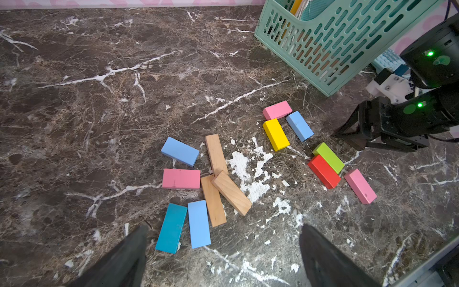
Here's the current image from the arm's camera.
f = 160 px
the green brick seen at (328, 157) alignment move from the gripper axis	right by 8.5 inches / down by 3.4 inches
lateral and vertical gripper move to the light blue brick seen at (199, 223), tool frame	left by 1.5 inches / down by 5.0 inches
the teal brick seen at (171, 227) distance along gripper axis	3.9 inches
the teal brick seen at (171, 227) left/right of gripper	left
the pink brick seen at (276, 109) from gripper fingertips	12.1 inches
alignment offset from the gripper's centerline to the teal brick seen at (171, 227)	left by 3.1 inches / down by 5.0 inches
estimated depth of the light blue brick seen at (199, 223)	9.7 inches
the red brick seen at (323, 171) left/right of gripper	right
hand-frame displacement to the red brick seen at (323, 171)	right by 7.7 inches / down by 4.1 inches / forward by 7.7 inches
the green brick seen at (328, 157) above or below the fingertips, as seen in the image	above
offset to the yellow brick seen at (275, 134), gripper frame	right by 4.1 inches / down by 1.8 inches / forward by 9.3 inches
